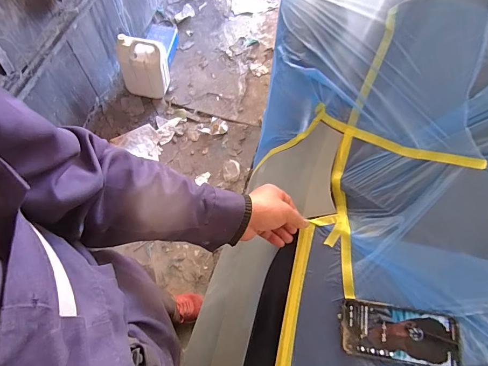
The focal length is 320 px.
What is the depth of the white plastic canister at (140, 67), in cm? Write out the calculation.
Edges: (143, 38), (143, 97)
Physical size ≈ 31.2 cm
Size in pixels = 97 - 38 = 59 px
Distance from the camera = focal length · physical size / size in pixels = 320 · 31.2 / 59 = 169.2 cm
